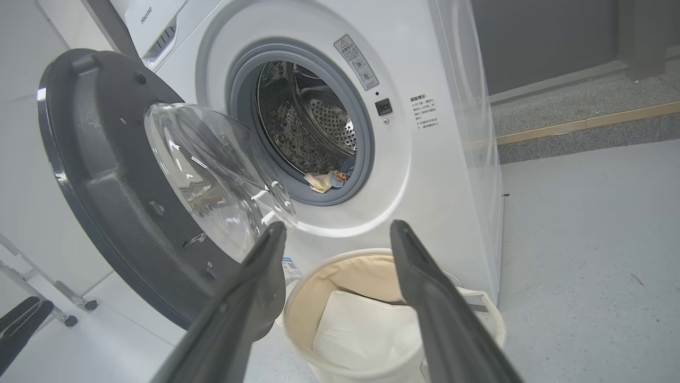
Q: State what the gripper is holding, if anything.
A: Nothing.
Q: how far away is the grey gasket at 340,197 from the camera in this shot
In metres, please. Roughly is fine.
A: 0.59
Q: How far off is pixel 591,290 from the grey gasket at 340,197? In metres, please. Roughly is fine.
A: 0.55
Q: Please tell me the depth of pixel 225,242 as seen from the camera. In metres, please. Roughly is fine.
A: 0.34
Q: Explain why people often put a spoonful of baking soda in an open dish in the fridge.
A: Baking soda helps absorb unpleasant odours from the food stored there.
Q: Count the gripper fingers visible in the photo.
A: Two.
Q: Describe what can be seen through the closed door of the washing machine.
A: The washing machine's door is actually open, not closed.
